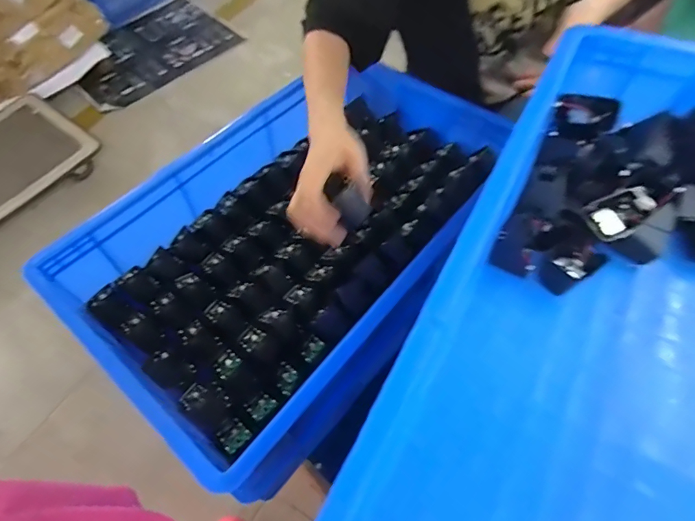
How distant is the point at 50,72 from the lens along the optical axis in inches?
64.45

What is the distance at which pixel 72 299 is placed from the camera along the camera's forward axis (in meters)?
0.59

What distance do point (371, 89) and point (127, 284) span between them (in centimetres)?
53.5

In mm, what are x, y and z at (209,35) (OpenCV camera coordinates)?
(-651, -1059, 2000)

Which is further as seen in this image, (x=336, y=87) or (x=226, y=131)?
(x=226, y=131)

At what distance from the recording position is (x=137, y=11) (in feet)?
7.04

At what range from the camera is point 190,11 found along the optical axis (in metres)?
2.01

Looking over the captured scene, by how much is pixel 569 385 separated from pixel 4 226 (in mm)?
1628

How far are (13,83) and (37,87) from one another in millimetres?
86

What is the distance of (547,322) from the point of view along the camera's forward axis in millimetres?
434

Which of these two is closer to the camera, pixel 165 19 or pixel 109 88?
pixel 109 88

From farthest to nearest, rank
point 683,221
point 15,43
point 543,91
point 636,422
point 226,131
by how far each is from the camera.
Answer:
1. point 15,43
2. point 226,131
3. point 683,221
4. point 543,91
5. point 636,422

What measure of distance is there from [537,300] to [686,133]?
25.1 centimetres

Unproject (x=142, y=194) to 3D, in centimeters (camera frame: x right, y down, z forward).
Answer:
(-28.9, -9.3, 59.6)

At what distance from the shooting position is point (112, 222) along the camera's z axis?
0.58m

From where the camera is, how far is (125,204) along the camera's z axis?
0.58 metres

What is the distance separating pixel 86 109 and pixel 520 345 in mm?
1849

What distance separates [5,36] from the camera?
1.58 meters

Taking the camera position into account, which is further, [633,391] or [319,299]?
[319,299]

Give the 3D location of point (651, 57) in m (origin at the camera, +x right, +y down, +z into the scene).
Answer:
(0.329, -0.220, 0.470)

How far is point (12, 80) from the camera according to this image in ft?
5.18

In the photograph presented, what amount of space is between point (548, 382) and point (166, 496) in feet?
2.96

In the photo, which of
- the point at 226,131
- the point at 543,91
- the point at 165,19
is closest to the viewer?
the point at 543,91
